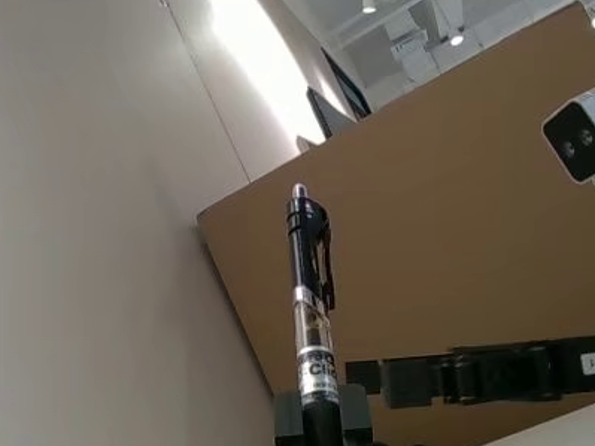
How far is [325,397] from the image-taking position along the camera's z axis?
162mm

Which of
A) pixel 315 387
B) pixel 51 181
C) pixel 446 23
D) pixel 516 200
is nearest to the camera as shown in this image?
pixel 315 387

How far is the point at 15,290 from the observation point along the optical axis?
618 mm

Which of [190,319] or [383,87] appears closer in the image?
[190,319]

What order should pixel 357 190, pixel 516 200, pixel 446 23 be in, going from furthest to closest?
pixel 446 23 > pixel 357 190 > pixel 516 200

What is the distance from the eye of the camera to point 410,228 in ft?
2.920

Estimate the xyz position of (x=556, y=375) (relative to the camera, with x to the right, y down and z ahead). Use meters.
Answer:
(0.116, 0.068, 0.263)

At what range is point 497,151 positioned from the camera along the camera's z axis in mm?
840

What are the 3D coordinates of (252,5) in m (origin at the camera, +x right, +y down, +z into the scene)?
(-0.195, -0.953, 2.545)

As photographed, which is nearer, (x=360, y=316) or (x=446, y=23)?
(x=360, y=316)

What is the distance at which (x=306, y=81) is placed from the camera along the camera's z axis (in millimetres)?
3001

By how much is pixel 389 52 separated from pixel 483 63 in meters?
4.240

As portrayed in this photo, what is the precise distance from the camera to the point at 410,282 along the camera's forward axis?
2.928 feet

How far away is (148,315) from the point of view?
80.9 cm

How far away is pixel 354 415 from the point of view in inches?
6.24

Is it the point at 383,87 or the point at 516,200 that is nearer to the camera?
the point at 516,200

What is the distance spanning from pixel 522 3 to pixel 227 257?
4532mm

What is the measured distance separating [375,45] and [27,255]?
4608 millimetres

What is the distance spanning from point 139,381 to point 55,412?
0.473 feet

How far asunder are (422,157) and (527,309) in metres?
0.264

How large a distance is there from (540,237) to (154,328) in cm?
55.1

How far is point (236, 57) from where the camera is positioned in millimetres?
1889

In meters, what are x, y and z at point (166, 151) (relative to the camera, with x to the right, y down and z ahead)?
(-0.242, -0.133, 1.085)
